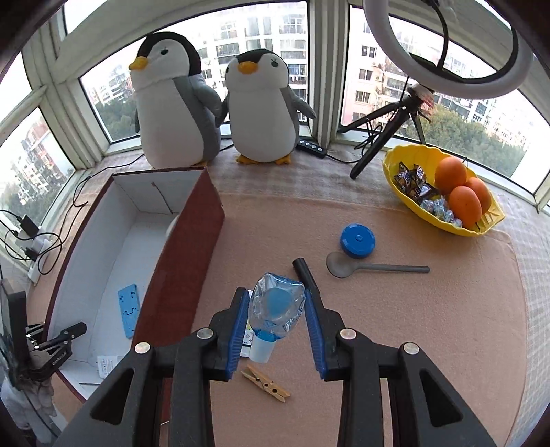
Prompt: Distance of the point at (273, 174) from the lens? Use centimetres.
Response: 37.3 cm

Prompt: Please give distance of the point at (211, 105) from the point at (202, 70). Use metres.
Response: 0.118 m

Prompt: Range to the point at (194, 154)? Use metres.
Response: 0.364 m

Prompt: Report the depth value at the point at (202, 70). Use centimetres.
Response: 31.7 cm

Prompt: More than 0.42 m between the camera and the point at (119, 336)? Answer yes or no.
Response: No

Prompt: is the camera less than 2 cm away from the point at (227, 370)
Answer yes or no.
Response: No

